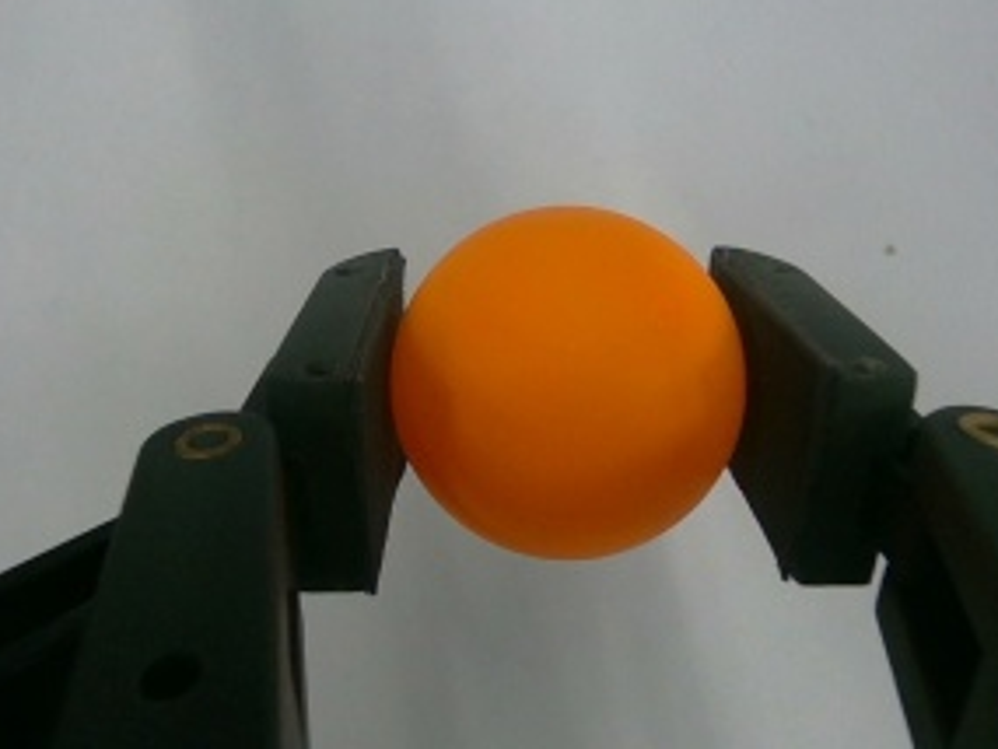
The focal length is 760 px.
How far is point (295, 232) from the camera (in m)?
0.189
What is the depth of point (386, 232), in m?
0.187
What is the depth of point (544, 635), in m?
0.178
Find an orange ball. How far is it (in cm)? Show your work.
Position in the image: (569, 372)
Endpoints: (569, 208), (569, 558)
Size in pixels = 558 − 208 = 350 px
Real size ≈ 4.3 cm
Distance from the camera = focal length × real size / size in pixels = 760 × 4.3 / 350 = 9.3 cm
